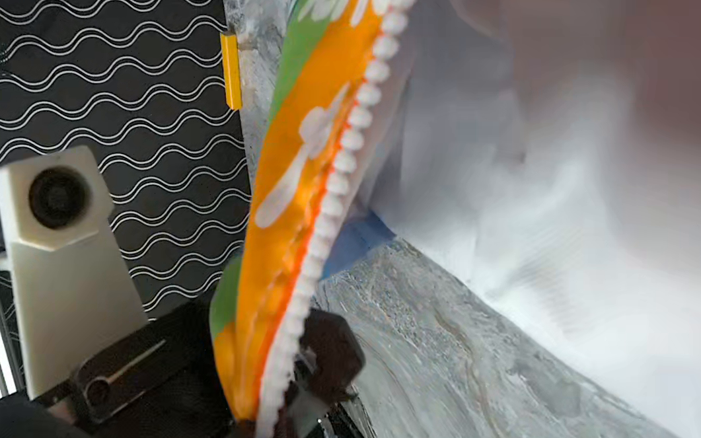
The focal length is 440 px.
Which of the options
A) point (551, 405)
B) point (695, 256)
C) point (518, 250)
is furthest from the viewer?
point (551, 405)

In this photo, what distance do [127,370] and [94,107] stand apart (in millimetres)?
541

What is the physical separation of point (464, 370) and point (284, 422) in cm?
18.8

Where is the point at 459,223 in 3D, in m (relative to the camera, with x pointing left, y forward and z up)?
(-0.046, 0.214, -0.001)

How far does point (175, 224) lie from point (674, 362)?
0.62 metres

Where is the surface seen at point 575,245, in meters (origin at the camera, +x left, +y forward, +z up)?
(-0.070, 0.161, -0.007)

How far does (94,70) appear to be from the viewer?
54.8 centimetres

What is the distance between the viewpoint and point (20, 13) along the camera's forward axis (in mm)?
493

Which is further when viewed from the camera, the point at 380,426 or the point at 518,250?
the point at 380,426

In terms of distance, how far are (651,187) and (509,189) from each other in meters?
0.05

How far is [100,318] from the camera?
0.515ft

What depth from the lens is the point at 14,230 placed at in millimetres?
134

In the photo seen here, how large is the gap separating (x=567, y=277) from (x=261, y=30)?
1.231 feet

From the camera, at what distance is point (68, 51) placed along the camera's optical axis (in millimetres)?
529

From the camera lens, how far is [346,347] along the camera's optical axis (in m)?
0.13

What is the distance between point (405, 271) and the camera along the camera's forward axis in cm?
29.1

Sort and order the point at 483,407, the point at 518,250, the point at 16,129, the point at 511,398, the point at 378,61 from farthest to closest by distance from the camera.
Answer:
the point at 16,129 → the point at 483,407 → the point at 511,398 → the point at 518,250 → the point at 378,61

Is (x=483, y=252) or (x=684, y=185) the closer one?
(x=684, y=185)

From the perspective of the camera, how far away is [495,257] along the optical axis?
199 mm

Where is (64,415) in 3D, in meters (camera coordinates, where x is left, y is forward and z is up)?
(0.093, 0.133, -0.060)

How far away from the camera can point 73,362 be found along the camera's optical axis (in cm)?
15.0

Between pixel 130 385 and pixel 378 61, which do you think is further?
pixel 130 385

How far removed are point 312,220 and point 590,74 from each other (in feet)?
0.36
